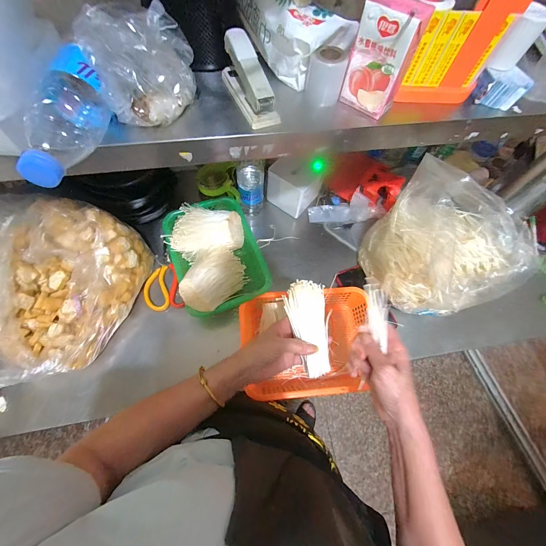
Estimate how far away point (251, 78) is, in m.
0.321
